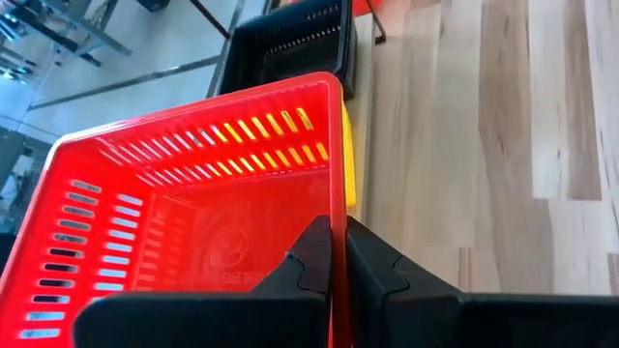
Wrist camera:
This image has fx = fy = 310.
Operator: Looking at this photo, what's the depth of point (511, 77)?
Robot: About 31.1 centimeters.
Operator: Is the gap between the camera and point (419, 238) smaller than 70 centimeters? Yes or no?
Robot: Yes.
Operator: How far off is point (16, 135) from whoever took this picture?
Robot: About 237.0 centimeters.
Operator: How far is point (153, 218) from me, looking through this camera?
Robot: About 20.1 centimeters.
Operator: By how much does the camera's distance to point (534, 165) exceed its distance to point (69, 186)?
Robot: About 10.9 centimeters.
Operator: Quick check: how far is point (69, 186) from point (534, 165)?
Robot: About 34.7 centimeters.
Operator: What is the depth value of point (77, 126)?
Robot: About 305.8 centimeters.
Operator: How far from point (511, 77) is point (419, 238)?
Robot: About 18.6 centimeters.
